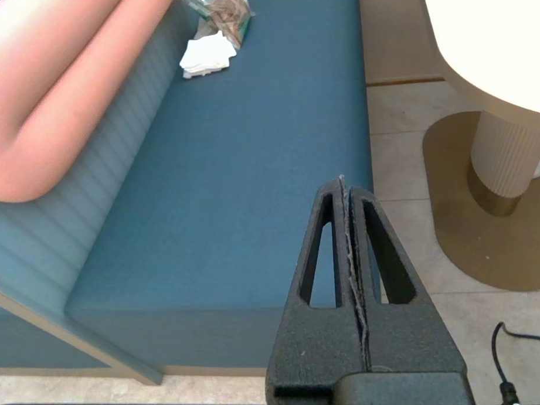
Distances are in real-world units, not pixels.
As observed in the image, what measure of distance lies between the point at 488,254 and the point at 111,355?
3.243ft

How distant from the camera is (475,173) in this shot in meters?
1.084

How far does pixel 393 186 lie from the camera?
1228 millimetres

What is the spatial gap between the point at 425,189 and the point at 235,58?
71.2 centimetres

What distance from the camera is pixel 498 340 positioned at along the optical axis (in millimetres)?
865

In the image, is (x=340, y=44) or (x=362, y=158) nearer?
(x=362, y=158)

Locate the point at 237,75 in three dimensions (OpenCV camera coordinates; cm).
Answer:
(-8.5, -35.0, 107.3)

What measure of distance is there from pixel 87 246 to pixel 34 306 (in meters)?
0.147

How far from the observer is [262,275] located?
2.109 feet

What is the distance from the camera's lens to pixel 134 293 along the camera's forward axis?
70.8 cm

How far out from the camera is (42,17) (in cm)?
69.7

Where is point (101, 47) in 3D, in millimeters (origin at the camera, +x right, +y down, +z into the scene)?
(-342, -319, 821)

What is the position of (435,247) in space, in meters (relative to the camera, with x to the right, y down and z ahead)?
(0.477, 0.128, 1.051)

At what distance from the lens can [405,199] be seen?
118.2 cm

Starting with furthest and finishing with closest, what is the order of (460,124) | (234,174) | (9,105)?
1. (460,124)
2. (234,174)
3. (9,105)

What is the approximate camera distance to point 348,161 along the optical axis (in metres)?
0.763

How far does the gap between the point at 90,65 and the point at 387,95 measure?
1.118m

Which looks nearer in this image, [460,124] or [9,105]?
[9,105]

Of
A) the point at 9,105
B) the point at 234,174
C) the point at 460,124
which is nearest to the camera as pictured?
the point at 9,105

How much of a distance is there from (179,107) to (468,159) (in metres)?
0.895

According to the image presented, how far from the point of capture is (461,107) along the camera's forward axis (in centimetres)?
139.2

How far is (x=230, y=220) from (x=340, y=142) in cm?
28.6

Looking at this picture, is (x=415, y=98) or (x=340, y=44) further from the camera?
(x=415, y=98)
